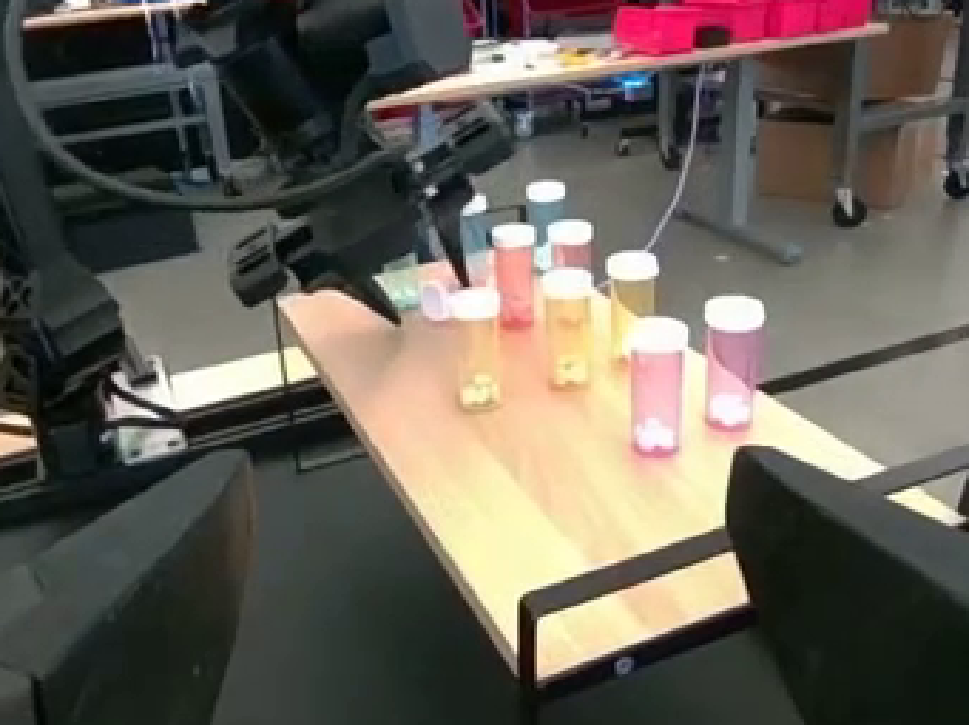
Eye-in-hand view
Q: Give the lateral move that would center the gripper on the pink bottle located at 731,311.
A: I'd say 14.4 cm to the right.
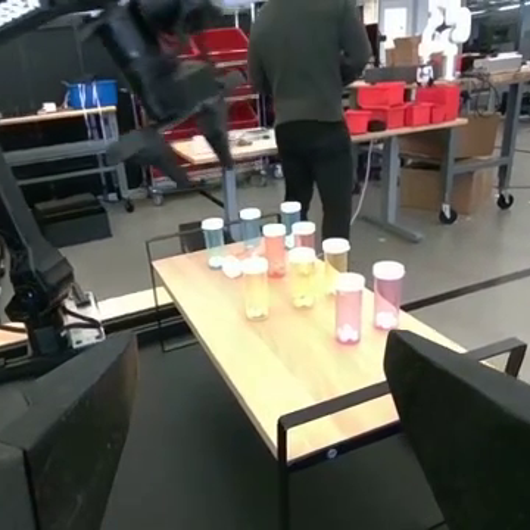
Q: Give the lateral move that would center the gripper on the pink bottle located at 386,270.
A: I'd say 14.4 cm to the right.
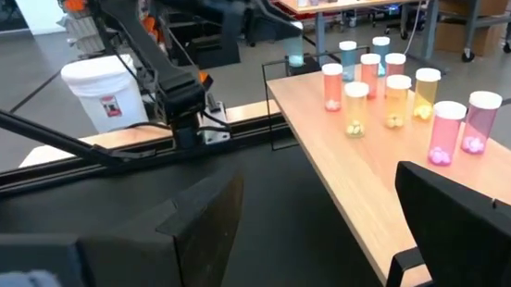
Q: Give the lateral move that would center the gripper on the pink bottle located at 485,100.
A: I'd say 17.7 cm to the right.
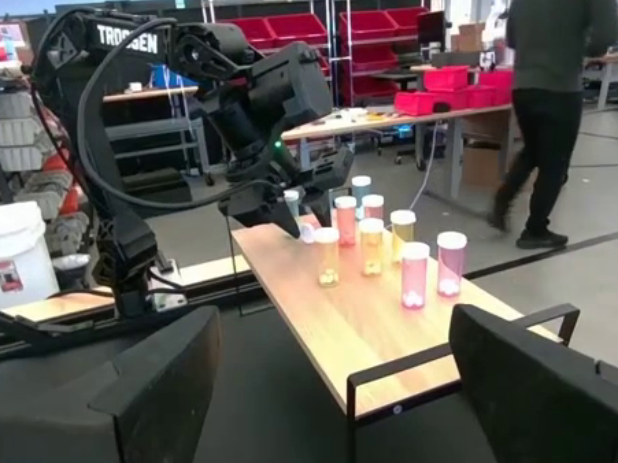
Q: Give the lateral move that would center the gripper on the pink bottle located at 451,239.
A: I'd say 14.4 cm to the right.
